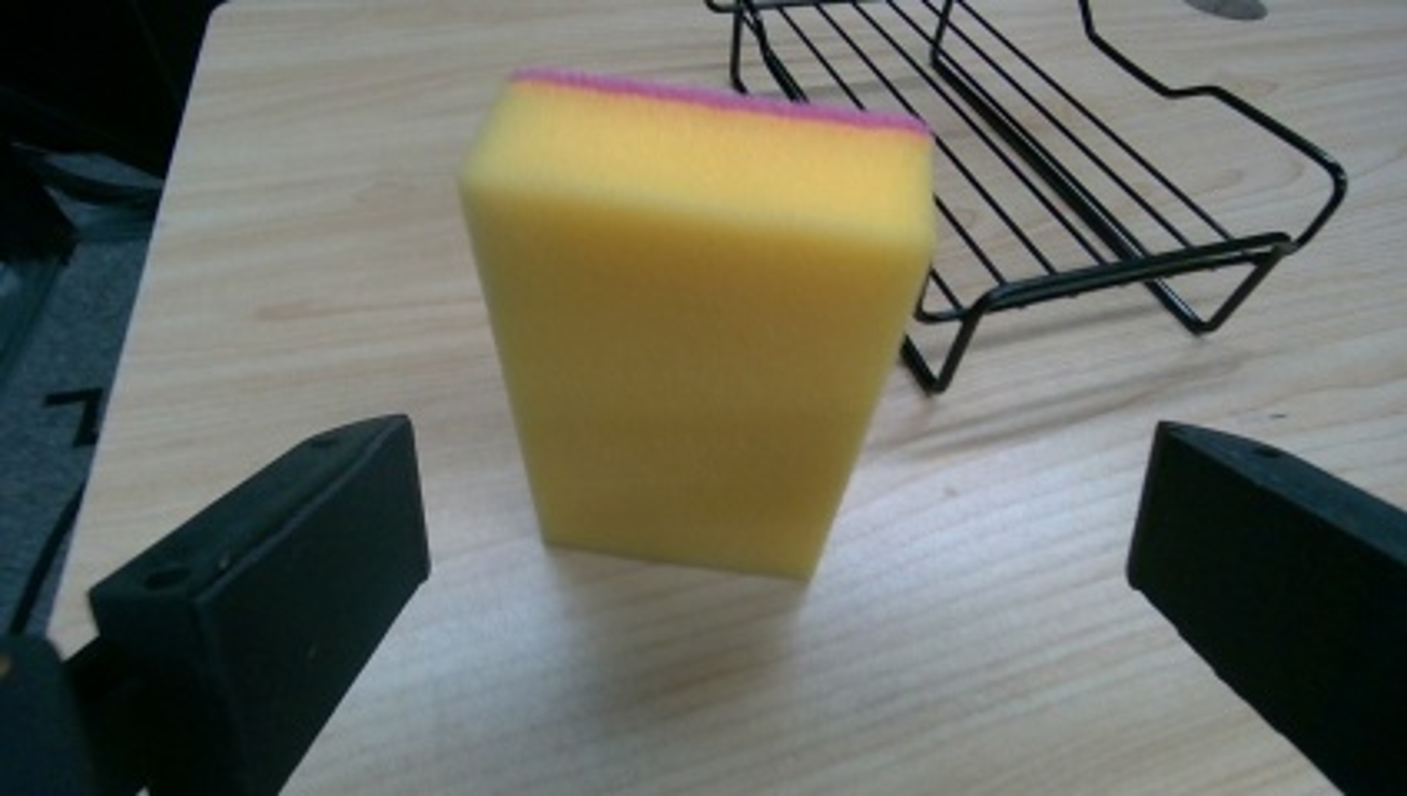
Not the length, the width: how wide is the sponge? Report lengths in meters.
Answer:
0.067m
